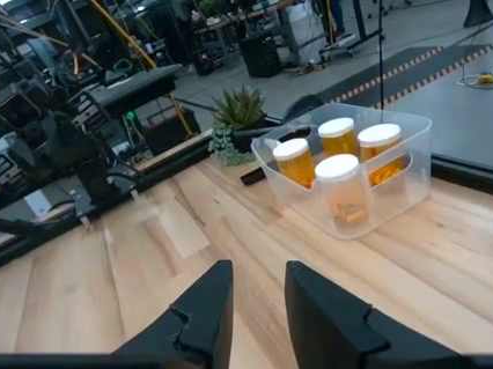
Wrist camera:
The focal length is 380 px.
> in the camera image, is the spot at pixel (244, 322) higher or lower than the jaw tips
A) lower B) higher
A) lower
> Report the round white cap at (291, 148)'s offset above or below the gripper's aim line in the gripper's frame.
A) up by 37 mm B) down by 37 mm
B) down by 37 mm
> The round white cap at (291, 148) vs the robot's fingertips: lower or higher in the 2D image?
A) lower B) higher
B) higher
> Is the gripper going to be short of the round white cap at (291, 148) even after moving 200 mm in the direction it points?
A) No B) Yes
B) Yes
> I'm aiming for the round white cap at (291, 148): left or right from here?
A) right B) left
A) right
